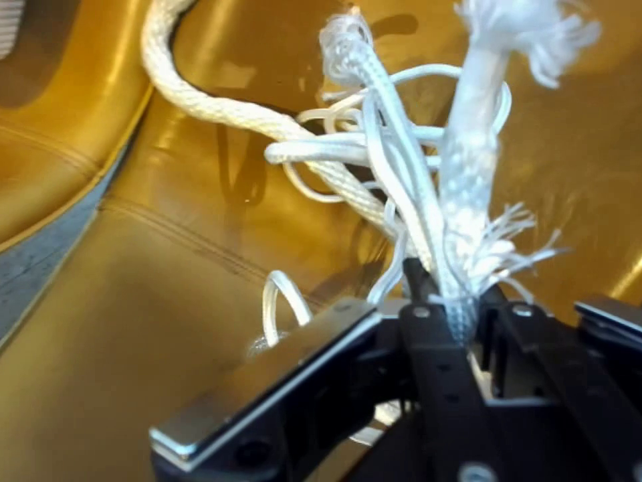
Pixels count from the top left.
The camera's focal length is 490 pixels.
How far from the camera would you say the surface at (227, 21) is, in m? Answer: Roughly 0.355 meters
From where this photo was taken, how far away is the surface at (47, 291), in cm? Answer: Roughly 31.6 centimeters
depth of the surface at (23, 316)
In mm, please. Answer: Roughly 302 millimeters
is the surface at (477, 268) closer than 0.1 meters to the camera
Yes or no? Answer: No
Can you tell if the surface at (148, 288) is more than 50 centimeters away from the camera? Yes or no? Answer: No
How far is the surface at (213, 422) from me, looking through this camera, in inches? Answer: Roughly 3.5 inches
